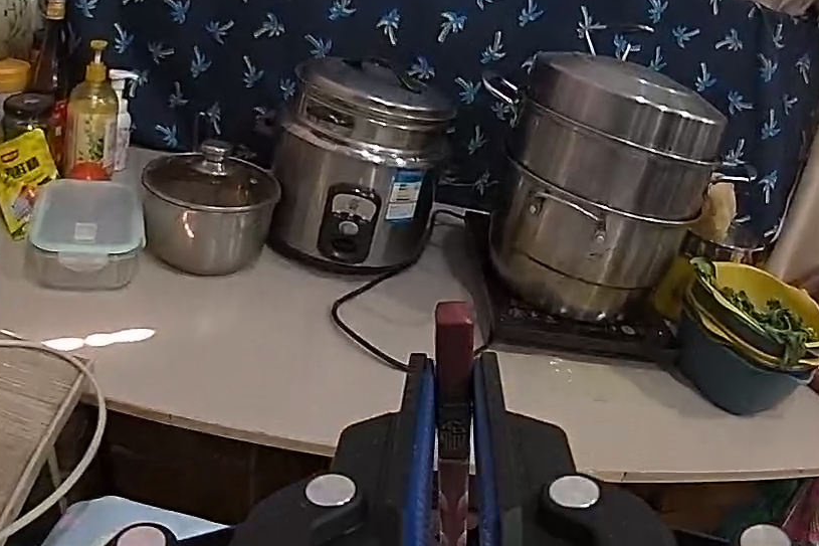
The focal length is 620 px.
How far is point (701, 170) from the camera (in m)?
0.747
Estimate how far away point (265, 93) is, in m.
1.024
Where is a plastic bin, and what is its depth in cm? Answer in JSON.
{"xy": [85, 234], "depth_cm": 62.6}
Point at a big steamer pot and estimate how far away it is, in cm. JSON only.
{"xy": [615, 149], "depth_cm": 71.4}
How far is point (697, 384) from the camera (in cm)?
79.5
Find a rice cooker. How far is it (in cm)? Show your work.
Location: (364, 135)
Endpoints: (275, 146), (435, 183)
Apparent size = √((435 - 275)² + (183 - 146)²) = 164 px
Real size ≈ 22.2 cm
Distance from the camera = focal length · real size / apparent size = 620 · 22.2 / 164 = 83.9 cm
